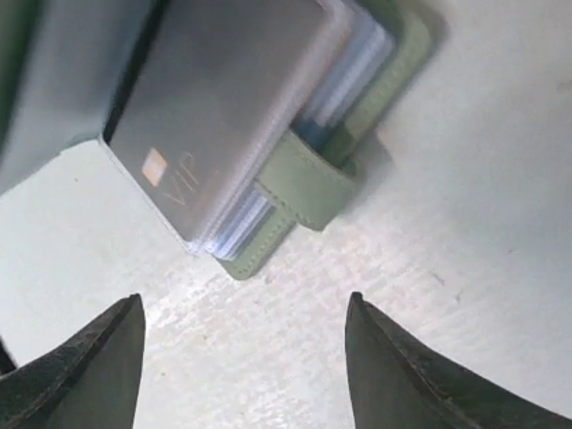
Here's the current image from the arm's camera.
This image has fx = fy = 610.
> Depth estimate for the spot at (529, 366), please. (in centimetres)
17.0 cm
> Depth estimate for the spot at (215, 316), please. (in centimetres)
22.5 cm
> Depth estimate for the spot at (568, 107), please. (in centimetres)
15.0 cm
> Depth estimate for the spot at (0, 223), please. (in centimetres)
28.3 cm
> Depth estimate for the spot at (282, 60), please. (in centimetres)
16.8 cm
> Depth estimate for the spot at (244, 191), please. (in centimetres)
18.7 cm
